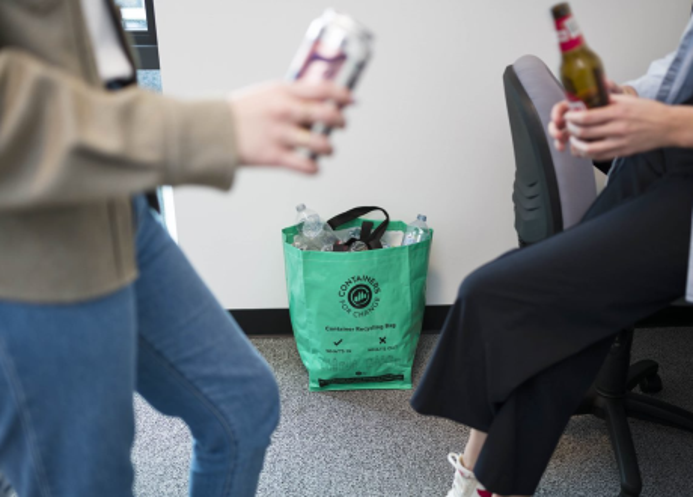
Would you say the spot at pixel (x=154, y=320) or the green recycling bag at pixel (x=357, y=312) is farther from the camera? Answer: The green recycling bag at pixel (x=357, y=312)
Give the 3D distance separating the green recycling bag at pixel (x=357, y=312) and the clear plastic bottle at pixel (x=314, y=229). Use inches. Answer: 8.8 inches
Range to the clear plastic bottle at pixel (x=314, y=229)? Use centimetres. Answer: 214.3 centimetres
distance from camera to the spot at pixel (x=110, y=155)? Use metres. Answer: 1.063 metres
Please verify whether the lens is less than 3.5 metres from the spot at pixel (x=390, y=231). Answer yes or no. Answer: Yes
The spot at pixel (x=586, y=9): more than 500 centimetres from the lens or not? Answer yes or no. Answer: No
